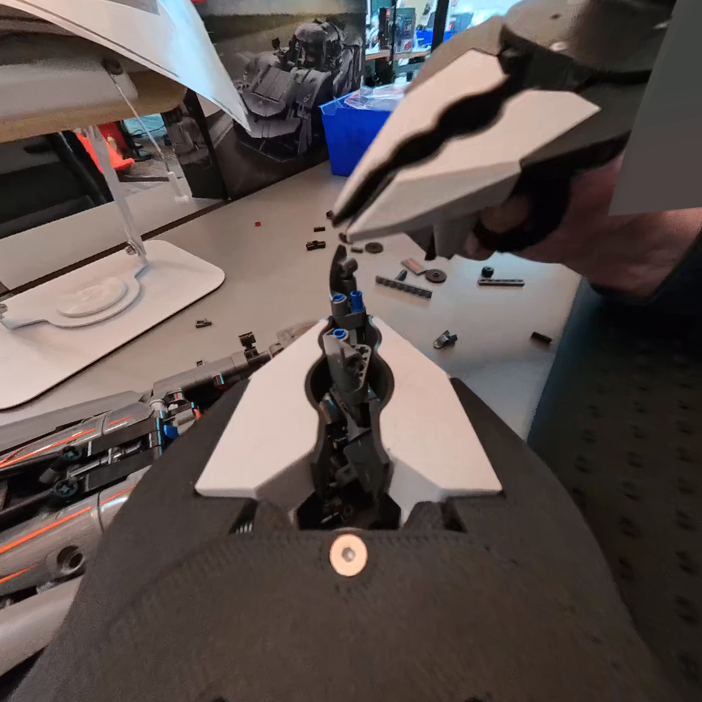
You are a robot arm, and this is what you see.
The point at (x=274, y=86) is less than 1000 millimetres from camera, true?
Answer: yep
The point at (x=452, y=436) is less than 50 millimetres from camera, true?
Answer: nope
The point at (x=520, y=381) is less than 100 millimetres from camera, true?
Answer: nope
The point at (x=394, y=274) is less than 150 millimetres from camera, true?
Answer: nope
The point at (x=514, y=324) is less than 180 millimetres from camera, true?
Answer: nope
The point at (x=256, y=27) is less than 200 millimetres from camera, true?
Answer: nope
